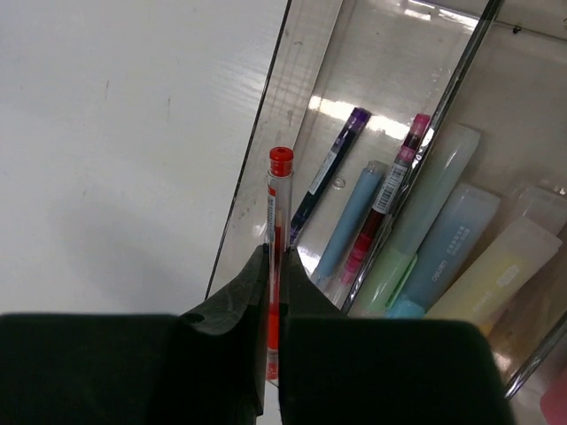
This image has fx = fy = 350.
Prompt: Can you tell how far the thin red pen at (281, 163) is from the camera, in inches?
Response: 4.6

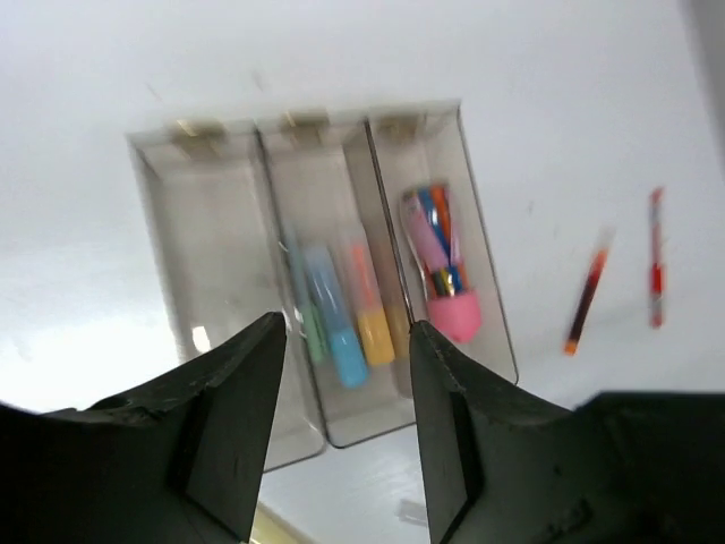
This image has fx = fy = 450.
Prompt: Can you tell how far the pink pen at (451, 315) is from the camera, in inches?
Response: 14.0

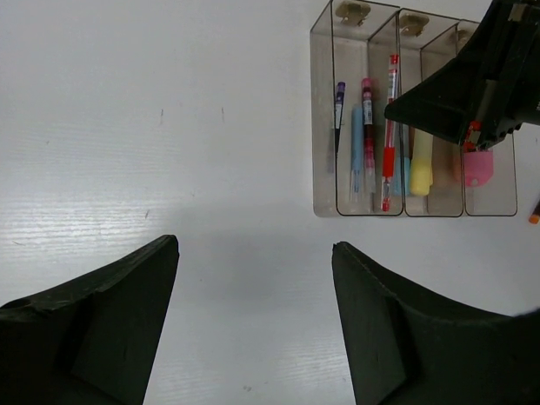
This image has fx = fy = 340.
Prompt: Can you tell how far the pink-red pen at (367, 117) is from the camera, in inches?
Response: 16.1

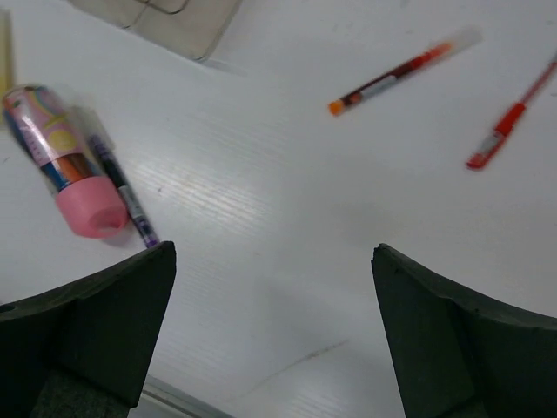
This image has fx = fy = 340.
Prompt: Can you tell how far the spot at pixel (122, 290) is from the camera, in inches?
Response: 4.0

